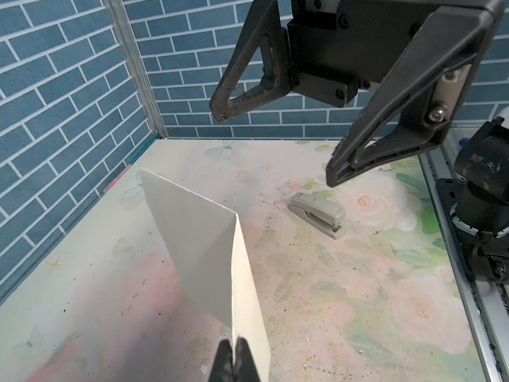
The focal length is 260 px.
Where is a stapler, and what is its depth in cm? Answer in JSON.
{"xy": [323, 213], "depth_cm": 44.3}
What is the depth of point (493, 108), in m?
0.574
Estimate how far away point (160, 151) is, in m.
0.779
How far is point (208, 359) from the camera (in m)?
0.345
